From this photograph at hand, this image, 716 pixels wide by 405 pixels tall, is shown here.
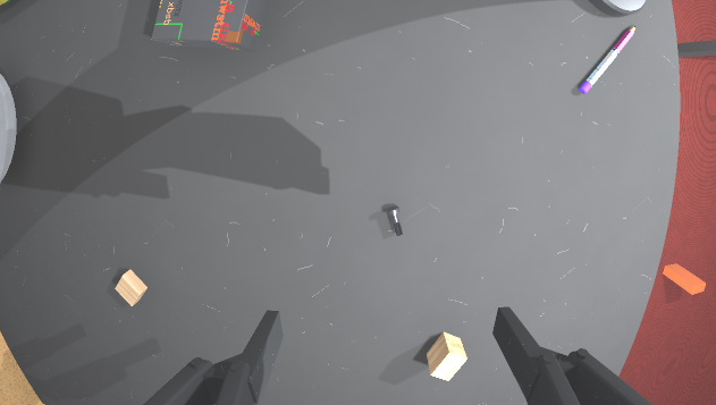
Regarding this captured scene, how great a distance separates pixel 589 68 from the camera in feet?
0.775

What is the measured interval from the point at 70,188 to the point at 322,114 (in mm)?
308

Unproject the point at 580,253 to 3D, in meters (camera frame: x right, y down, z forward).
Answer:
(0.225, 0.047, 0.281)

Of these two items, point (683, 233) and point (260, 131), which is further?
point (683, 233)

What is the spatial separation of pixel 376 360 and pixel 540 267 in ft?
0.635

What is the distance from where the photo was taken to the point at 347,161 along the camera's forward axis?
0.269m

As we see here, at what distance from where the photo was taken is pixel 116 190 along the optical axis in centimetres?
28.3

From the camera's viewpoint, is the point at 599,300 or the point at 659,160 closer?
the point at 659,160

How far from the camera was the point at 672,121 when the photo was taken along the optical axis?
0.239 m

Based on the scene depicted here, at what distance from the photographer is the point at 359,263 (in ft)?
0.958

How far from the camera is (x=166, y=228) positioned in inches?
11.47

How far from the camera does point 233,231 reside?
0.289 metres

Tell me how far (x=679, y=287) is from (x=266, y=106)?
6.529ft

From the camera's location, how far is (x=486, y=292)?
0.295 meters

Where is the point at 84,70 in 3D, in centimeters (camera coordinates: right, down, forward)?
(-28.8, -14.7, 25.1)

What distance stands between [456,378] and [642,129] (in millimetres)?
337

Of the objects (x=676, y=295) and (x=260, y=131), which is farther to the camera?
(x=676, y=295)
